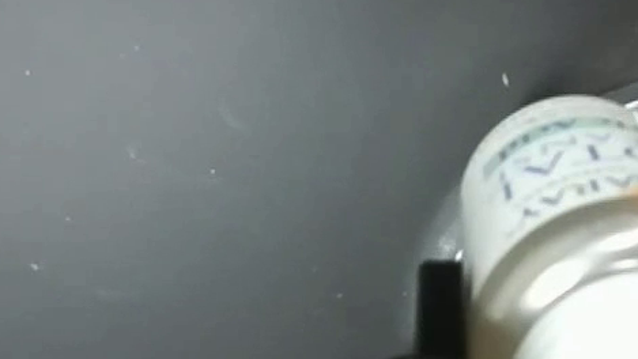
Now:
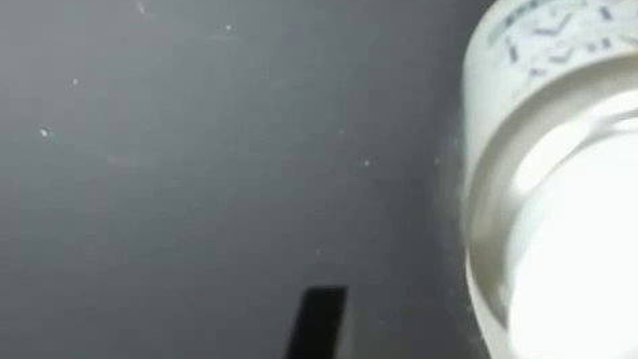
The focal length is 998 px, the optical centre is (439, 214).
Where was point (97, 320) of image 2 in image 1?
out of view
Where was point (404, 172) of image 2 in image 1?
[374, 302]
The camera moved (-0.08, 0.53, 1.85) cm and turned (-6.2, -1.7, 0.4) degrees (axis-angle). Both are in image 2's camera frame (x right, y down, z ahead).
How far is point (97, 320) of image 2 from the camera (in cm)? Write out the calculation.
Same point in image 1: out of view, so can't triangulate
Estimated depth ≈ 25.9 cm
